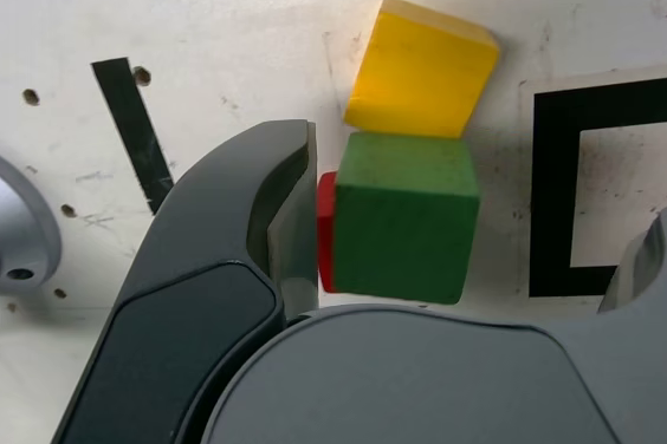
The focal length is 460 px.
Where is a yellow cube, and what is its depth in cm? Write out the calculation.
Location: (427, 65)
Edge pixels: (364, 58), (478, 96)
Size in pixels = √((478 - 364)² + (96 - 58)²) = 120 px
True size ≈ 3.9 cm
Distance from the camera = focal length × true size / size in pixels = 460 × 3.9 / 120 = 14.9 cm
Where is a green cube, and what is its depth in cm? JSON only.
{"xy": [406, 195], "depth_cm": 12.4}
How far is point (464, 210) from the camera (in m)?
0.122
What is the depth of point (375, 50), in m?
0.148
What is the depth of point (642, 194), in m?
0.193
